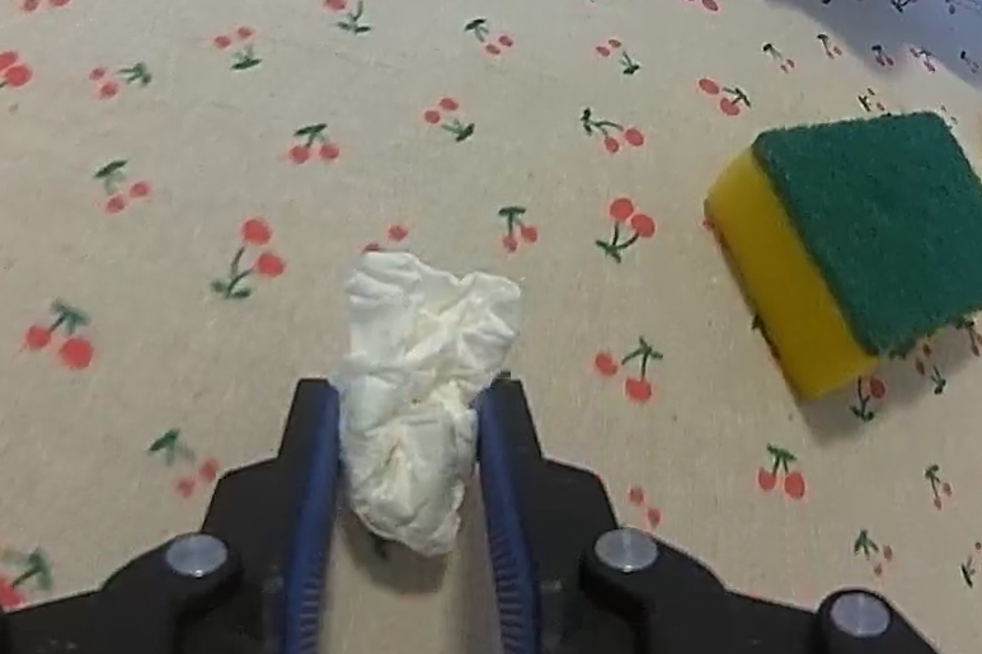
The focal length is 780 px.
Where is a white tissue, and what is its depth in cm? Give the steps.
Position in the image: (428, 337)
Edges: (374, 531), (441, 271)
Size in pixels = sqrt((441 - 374)^2 + (531 - 271)^2) = 268 px
Real size ≈ 4.4 cm
Depth = focal length * real size / size in pixels = 780 * 4.4 / 268 = 12.8 cm
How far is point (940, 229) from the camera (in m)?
0.16
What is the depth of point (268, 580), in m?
0.07
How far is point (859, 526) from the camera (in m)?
0.15
